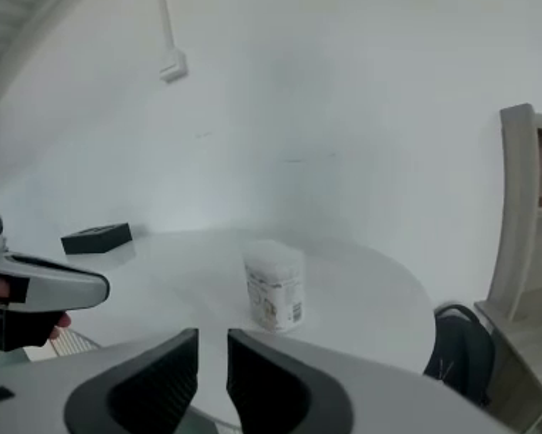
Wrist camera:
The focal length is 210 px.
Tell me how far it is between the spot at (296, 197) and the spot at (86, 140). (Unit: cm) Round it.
92 cm
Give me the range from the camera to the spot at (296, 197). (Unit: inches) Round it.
25 in
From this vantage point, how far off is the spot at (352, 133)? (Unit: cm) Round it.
58 cm
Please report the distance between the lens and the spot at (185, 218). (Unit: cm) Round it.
71 cm
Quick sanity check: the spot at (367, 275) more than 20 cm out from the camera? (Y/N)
Y
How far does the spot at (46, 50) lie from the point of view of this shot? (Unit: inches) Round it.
24 in
